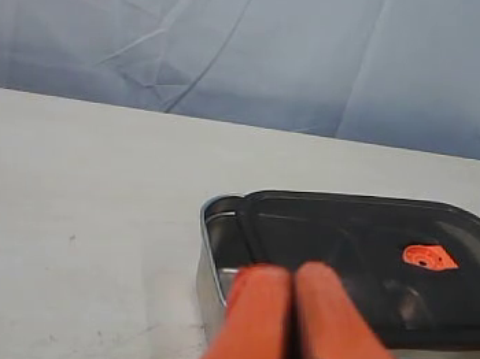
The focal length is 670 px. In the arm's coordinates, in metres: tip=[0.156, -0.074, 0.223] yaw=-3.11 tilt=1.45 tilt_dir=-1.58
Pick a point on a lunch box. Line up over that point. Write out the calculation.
Lunch box: at (216, 259)
Where the gripper would land: below the image
Gap right in the image ~ 0.021 m
Gap up in the image ~ 0.256 m
Image right, in the arm's axes = (cos(yaw), sin(yaw)) = (cos(-3.11), sin(-3.11)) = (-1.000, -0.032)
Image up, in the arm's axes = (-sin(yaw), cos(yaw)) = (0.032, -1.000)
Move = gap right * image right + gap up * image up = 0.021 * (-1.000, -0.032) + 0.256 * (0.032, -1.000) = (-0.013, -0.257) m
New position = tip + move = (0.156, -0.074) + (-0.013, -0.257) = (0.143, -0.331) m
Distance to move = sqrt((-0.013)**2 + (-0.257)**2) = 0.257 m
Lined up already (within 0.02 m)? 0.257 >= 0.02, so no
